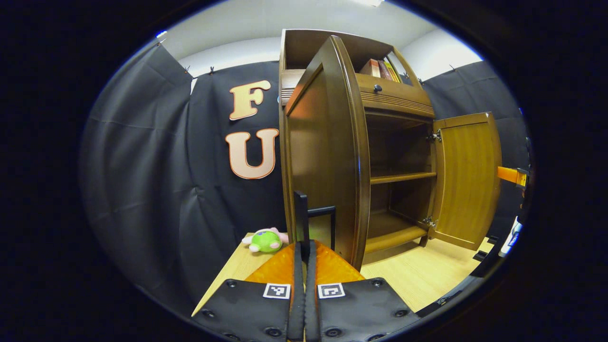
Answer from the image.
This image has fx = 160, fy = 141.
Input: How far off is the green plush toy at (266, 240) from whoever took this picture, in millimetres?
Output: The green plush toy at (266, 240) lies at roughly 621 millimetres from the camera.
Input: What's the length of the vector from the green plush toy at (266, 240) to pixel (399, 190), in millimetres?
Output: The distance separating the green plush toy at (266, 240) and pixel (399, 190) is roughly 729 millimetres.
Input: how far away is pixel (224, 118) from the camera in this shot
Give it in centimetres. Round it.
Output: Pixel (224, 118) has a depth from the camera of 82 centimetres.
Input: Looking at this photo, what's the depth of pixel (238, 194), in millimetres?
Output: The depth of pixel (238, 194) is 878 millimetres.
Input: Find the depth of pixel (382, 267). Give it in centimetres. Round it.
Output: The camera is separated from pixel (382, 267) by 41 centimetres.
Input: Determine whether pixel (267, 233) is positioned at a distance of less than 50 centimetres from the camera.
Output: No.
